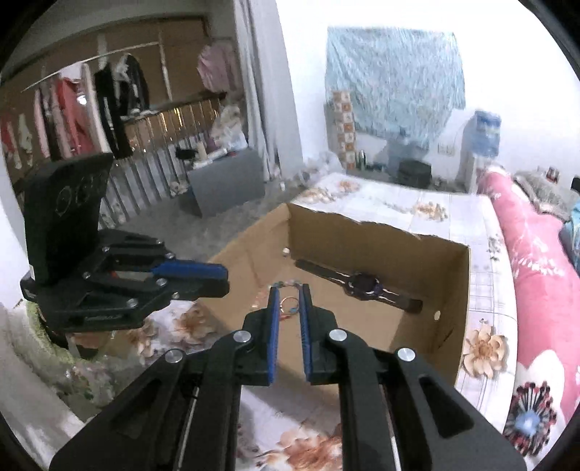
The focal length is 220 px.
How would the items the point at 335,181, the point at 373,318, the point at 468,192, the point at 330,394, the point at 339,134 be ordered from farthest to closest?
1. the point at 339,134
2. the point at 468,192
3. the point at 335,181
4. the point at 373,318
5. the point at 330,394

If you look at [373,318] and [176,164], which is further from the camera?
[176,164]

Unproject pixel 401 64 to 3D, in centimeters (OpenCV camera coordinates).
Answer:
(97.6, -149.6, 127.2)

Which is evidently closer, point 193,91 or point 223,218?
point 223,218

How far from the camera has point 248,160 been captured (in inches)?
62.67

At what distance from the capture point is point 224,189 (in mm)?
1605

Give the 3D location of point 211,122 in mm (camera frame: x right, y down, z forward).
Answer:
(-955, -1479, 2417)

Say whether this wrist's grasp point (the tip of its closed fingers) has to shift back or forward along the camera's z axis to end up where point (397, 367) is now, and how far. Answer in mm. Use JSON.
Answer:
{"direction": "back", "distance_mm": 69}

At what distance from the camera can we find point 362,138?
6.315 ft

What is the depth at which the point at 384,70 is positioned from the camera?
139.7 cm

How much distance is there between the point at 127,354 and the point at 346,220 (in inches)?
16.75

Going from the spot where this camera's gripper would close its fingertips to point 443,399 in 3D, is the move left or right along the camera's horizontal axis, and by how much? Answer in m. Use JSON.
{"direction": "right", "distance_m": 0.047}

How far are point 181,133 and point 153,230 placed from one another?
1.29 meters

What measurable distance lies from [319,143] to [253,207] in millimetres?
925

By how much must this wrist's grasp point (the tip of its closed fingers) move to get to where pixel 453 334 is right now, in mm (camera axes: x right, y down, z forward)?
(160, 56, 27)

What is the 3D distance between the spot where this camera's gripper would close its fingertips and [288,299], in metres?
0.22

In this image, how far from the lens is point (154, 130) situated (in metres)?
1.95

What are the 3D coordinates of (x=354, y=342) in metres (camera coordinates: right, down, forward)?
(0.025, 0.038, 0.074)

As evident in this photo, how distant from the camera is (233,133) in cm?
171.3

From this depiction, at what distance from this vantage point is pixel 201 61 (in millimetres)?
1821

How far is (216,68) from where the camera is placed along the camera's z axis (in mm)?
1868

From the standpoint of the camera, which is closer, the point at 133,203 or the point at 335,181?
the point at 335,181

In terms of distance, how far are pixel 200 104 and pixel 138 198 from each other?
1.34 metres

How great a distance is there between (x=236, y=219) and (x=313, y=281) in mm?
1301

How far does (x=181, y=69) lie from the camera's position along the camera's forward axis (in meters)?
1.89

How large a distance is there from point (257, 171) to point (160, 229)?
0.96 metres

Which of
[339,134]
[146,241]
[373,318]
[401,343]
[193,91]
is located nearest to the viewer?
[146,241]
